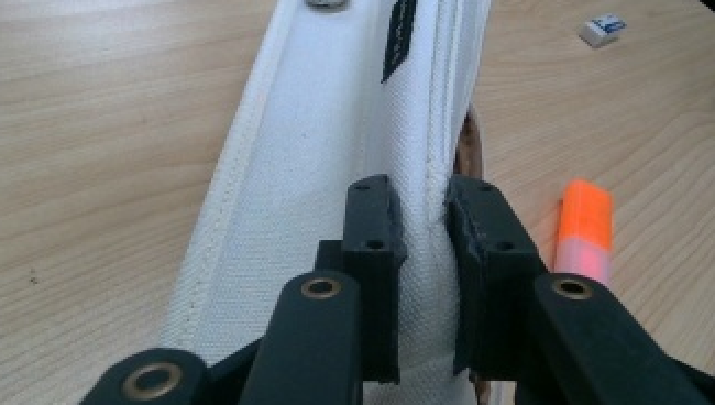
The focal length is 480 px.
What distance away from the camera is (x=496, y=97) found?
0.950 ft

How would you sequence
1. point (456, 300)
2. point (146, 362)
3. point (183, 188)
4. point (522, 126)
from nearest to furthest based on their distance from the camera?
point (146, 362) < point (456, 300) < point (183, 188) < point (522, 126)

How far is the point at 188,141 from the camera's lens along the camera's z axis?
0.695 ft

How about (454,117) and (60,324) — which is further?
(60,324)

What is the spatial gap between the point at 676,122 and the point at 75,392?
381mm

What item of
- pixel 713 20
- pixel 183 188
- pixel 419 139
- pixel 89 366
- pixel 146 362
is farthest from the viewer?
pixel 713 20

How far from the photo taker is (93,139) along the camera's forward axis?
0.201 meters

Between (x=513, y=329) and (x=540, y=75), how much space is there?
0.275 metres

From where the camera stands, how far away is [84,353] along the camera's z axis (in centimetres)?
15.4

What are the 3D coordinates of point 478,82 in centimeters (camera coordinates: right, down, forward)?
(7.5, -7.4, 29.4)

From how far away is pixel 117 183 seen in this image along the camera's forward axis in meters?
0.192

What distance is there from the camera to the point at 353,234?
0.292 feet

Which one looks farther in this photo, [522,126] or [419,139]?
[522,126]

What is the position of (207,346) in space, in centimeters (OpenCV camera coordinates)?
(-4.9, 4.7, 15.8)

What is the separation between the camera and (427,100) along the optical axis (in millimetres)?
132

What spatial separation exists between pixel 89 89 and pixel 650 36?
42.3 cm

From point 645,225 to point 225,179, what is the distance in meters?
0.223

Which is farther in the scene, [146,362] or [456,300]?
[456,300]

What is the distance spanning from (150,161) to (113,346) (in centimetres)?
7.7

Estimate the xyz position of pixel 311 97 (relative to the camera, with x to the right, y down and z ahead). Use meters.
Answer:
(-0.021, -0.048, 0.223)

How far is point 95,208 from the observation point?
18.4cm

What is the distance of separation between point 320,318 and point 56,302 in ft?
0.432

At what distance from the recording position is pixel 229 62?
9.74 inches
